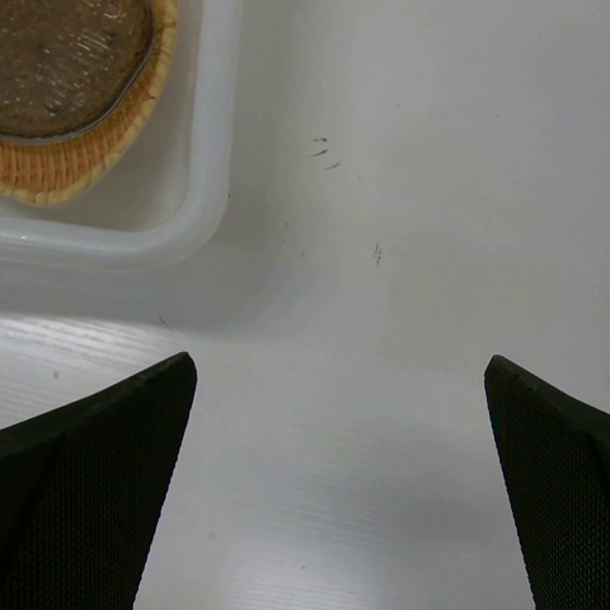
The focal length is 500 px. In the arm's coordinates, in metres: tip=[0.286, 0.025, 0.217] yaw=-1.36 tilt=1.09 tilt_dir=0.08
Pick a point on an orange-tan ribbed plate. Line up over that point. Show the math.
Orange-tan ribbed plate: at (37, 140)
Spot straight below the gripper: (280, 386)
Error right in the picture ≈ -0.155 m
Error up in the picture ≈ 0.144 m
Picture right, in the arm's axes = (cos(yaw), sin(yaw)) = (cos(-1.36), sin(-1.36)) = (0.209, -0.978)
Picture up, in the arm's axes = (-sin(yaw), cos(yaw)) = (0.978, 0.209)
Move = error right × picture right + error up × picture up = -0.155 × (0.209, -0.978) + 0.144 × (0.978, 0.209) = (0.108, 0.182) m
New position = tip + move = (0.286, 0.025) + (0.108, 0.182) = (0.394, 0.207) m
Length of the move = √(0.108² + 0.182²) = 0.212 m
Already lined up (within 0.02 m)? 0.212 ≥ 0.02, so no
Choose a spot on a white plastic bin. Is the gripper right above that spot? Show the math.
White plastic bin: at (156, 209)
Spot straight below the gripper: (280, 386)
Error right in the picture ≈ -0.089 m
Error up in the picture ≈ 0.119 m
Picture right, in the arm's axes = (cos(yaw), sin(yaw)) = (cos(-1.36), sin(-1.36)) = (0.209, -0.978)
Picture up, in the arm's axes = (-sin(yaw), cos(yaw)) = (0.978, 0.209)
Move = error right × picture right + error up × picture up = -0.089 × (0.209, -0.978) + 0.119 × (0.978, 0.209) = (0.098, 0.112) m
New position = tip + move = (0.286, 0.025) + (0.098, 0.112) = (0.384, 0.137) m
Length of the move = √(0.098² + 0.112²) = 0.149 m
Lined up (within 0.02 m)? 0.149 ≥ 0.02, so no
